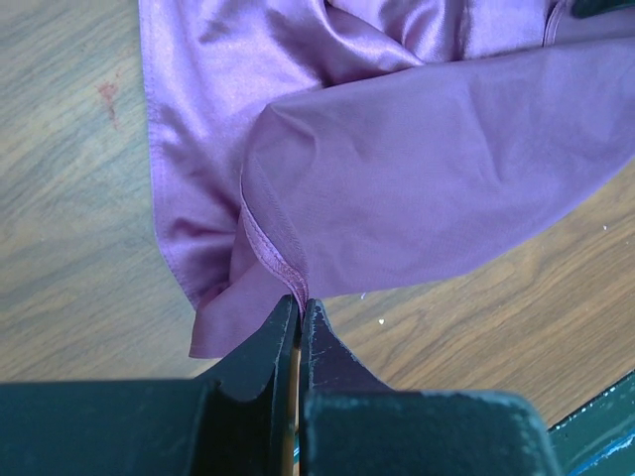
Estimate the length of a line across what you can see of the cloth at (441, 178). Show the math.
Physical span: about 30.8 cm
Opposite edges: (152, 178), (608, 178)
Span in the image = 608 - 152 = 456 px
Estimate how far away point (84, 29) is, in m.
0.201
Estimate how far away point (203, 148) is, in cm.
22.4
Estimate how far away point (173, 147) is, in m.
0.222
